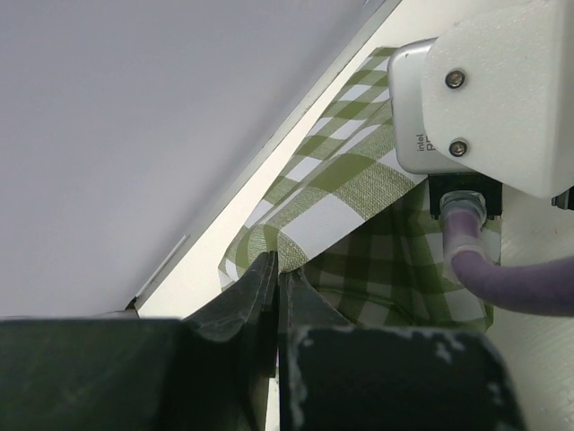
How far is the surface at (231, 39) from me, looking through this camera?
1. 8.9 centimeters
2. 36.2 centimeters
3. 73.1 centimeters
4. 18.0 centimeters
2
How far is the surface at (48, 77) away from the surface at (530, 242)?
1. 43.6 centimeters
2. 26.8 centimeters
1
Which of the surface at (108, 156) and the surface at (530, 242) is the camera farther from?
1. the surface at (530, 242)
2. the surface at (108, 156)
2
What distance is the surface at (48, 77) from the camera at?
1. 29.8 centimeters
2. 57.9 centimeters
1
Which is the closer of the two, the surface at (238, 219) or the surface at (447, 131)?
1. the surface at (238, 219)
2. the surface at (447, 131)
2
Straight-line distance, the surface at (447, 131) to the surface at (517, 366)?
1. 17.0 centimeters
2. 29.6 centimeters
2
